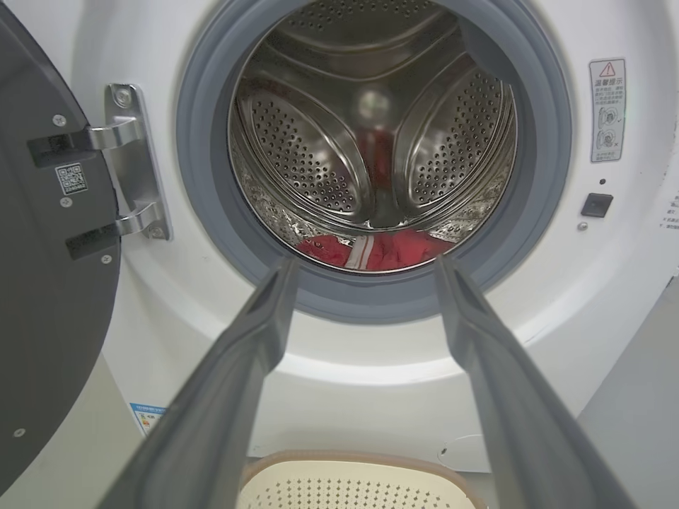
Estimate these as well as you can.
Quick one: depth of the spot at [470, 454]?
Depth: 50.2 centimetres.

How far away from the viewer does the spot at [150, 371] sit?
Depth: 45.4 centimetres.

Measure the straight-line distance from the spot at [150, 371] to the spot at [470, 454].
Close to 45.6 centimetres.

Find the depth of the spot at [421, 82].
60.2 centimetres.

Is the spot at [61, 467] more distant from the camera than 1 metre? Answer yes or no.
no

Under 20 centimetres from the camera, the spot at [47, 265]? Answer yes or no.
no

